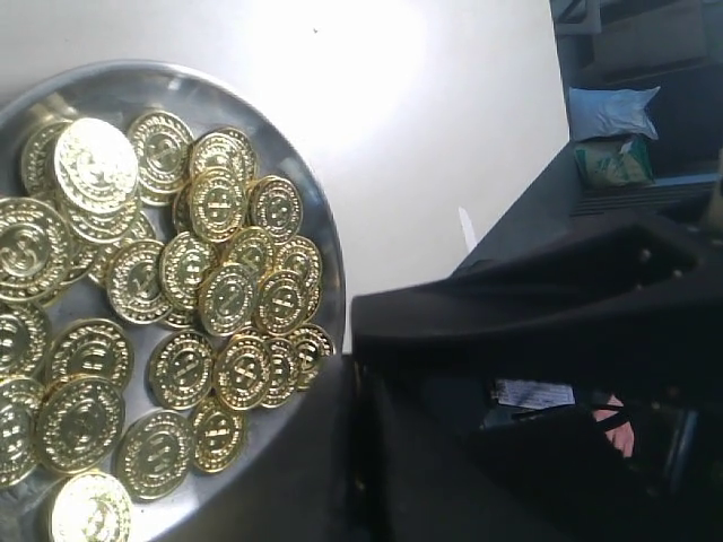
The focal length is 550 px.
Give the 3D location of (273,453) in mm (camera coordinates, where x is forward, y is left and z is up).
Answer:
(78, 12, -29)

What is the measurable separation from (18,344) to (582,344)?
17.4cm

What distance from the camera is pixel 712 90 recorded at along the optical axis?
278.2 centimetres

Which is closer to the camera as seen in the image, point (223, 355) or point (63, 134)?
point (63, 134)

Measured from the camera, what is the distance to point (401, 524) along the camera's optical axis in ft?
0.20

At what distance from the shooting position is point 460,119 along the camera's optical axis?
0.49 metres

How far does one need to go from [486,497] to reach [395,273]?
1.068 ft

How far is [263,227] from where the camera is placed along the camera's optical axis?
0.28m

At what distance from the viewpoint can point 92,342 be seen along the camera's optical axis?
209mm

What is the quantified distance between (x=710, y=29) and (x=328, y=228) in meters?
3.09

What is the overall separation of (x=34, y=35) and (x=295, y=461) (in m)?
0.19

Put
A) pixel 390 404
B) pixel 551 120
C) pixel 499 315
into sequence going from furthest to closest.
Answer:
pixel 551 120 > pixel 499 315 > pixel 390 404

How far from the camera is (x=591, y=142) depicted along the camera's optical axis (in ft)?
10.01

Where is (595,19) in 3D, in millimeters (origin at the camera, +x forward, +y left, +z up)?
(1337, -563, 538)

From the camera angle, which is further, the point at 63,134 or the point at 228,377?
the point at 228,377

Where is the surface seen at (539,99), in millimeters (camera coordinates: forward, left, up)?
(681, -219, 178)

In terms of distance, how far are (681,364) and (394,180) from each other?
0.30 m

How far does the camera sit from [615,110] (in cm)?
294.7

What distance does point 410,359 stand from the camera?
0.12m

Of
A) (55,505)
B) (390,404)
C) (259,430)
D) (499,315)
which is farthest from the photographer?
(259,430)

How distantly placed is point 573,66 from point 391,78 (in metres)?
2.97

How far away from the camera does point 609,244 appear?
147 millimetres

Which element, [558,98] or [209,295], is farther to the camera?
[558,98]
